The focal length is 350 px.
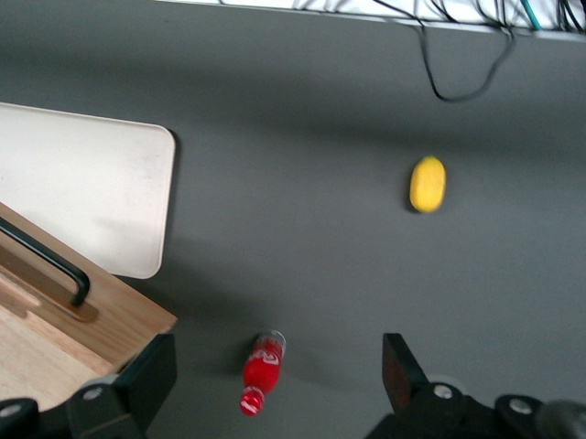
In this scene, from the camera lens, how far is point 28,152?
2.031 ft

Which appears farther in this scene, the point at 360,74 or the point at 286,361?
the point at 286,361

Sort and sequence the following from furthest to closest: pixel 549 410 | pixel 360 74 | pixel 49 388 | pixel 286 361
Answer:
pixel 286 361 → pixel 360 74 → pixel 49 388 → pixel 549 410

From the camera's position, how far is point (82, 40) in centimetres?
60.0

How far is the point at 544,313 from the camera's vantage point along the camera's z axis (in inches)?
23.67

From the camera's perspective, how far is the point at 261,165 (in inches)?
23.75

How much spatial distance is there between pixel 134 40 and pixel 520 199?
708mm

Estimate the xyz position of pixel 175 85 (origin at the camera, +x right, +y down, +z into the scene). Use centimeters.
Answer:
(-20.8, -23.0, 59.9)

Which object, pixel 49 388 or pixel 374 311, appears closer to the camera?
pixel 49 388

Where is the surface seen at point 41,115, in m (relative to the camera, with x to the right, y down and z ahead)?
(-0.448, -0.183, 0.613)

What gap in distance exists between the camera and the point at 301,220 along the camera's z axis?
0.607 metres

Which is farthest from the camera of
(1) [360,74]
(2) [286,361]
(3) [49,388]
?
(2) [286,361]

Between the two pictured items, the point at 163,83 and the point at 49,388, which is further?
the point at 163,83

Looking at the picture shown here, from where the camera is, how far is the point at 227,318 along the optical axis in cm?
62.8

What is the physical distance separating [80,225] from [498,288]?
74.2 cm

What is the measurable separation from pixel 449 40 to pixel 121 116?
0.566m

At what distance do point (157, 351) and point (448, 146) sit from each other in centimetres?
57.7

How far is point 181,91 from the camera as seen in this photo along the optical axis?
599 mm

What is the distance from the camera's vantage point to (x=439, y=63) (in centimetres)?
57.6

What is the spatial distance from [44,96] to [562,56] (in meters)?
0.874

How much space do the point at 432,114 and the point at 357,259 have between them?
0.272 metres

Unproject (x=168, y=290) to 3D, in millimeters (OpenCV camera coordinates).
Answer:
(-229, 126, 629)

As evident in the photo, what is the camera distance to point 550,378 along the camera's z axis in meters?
0.610
